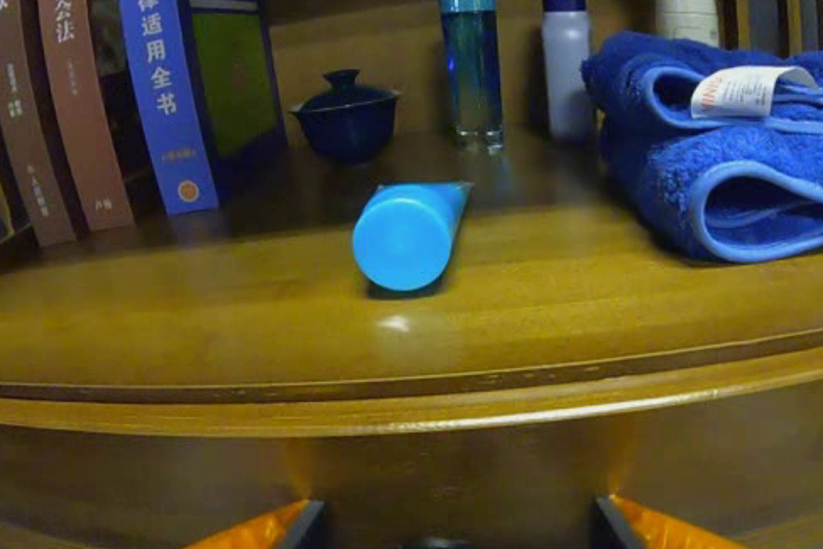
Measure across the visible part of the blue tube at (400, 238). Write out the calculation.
True span ≈ 3.4 cm
Opposite edges: (352, 238), (457, 238)
Span in pixels = 457 - 352 = 105 px
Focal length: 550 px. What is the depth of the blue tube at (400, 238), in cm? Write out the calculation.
Distance from the camera = focal length · true span / span in pixels = 550 · 3.4 / 105 = 17.8 cm
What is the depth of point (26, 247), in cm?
29.7
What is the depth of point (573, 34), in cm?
35.3
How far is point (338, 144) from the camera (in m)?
0.383
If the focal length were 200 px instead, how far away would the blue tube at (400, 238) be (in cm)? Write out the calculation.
Distance from the camera = focal length · true span / span in pixels = 200 · 3.4 / 105 = 6.5 cm
